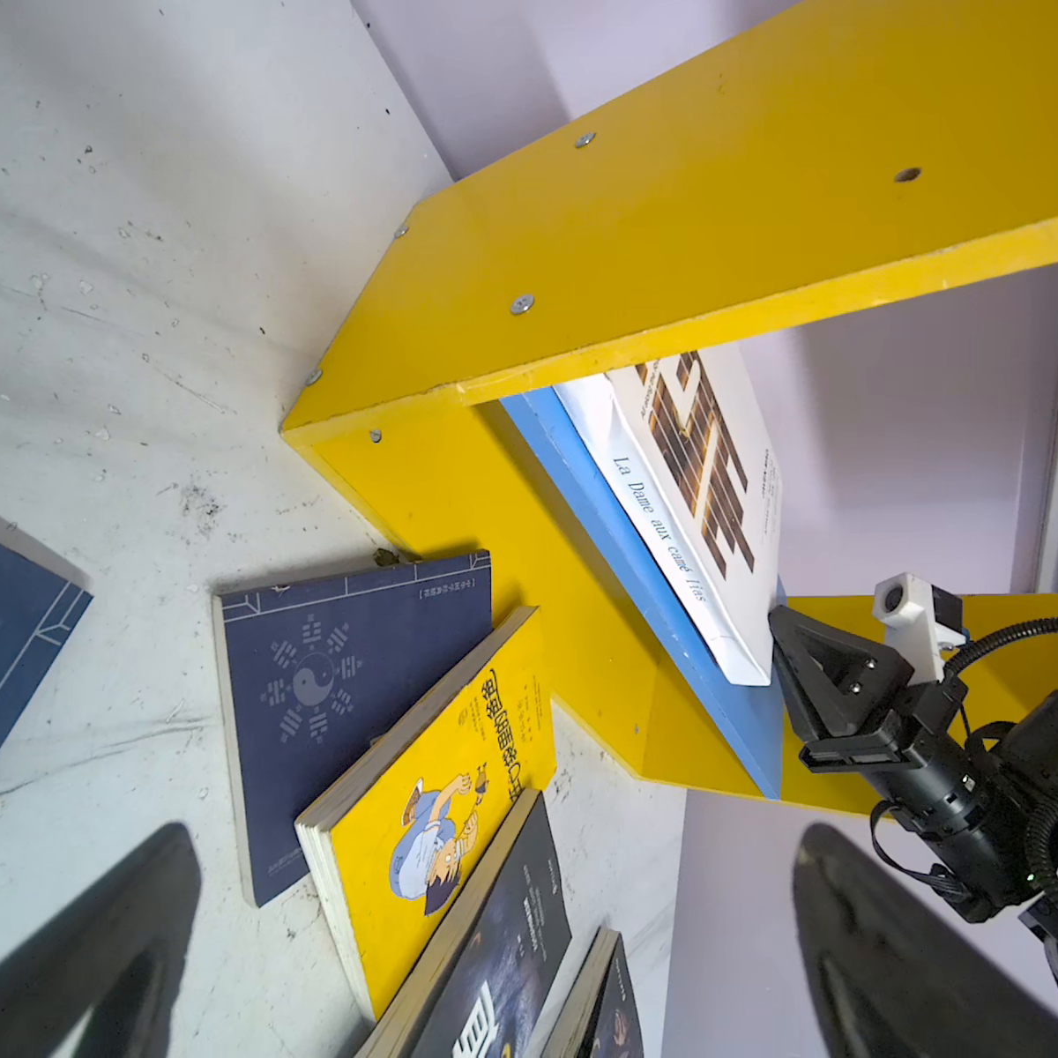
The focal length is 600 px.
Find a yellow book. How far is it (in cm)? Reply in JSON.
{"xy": [398, 831], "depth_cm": 31.4}
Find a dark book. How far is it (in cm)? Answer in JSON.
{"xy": [480, 1023], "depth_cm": 36.7}
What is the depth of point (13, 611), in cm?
20.3
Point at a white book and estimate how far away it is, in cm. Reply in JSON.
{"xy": [668, 420], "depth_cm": 29.4}
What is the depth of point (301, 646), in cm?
29.5
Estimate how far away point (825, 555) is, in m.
0.75
